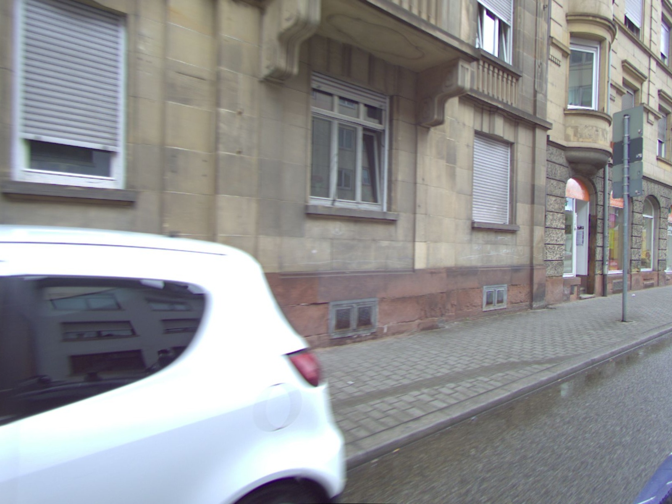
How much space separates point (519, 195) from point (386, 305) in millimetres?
4699

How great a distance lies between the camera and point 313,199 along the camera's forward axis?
5.70m

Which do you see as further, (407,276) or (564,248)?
(564,248)

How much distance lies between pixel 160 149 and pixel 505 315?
269 inches

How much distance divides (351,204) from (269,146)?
1563 millimetres

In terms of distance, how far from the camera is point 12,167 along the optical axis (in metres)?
3.82

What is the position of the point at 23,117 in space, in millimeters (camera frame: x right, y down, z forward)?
(-2880, -1191, 3934)

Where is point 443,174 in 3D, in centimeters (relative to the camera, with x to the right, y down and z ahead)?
(184, -127, 702)

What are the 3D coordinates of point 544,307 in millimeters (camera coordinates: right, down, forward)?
(4755, 1222, 9354)

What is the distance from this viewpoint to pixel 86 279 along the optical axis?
4.77ft

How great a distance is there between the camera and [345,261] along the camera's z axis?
18.9ft

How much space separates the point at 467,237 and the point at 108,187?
19.6 feet

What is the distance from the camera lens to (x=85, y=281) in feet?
4.73

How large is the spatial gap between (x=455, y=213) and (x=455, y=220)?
0.35 feet

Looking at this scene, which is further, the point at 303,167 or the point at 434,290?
the point at 434,290

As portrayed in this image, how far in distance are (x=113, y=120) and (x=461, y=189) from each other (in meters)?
5.70

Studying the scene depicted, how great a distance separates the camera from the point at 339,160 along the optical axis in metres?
6.16

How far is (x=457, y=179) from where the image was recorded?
7.53 m

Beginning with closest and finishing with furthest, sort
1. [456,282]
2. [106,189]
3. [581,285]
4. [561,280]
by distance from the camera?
[106,189] → [456,282] → [561,280] → [581,285]

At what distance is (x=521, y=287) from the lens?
8975 millimetres

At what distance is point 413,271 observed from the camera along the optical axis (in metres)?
6.57

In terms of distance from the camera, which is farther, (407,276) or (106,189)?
(407,276)

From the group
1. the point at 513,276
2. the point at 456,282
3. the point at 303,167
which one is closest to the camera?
the point at 303,167
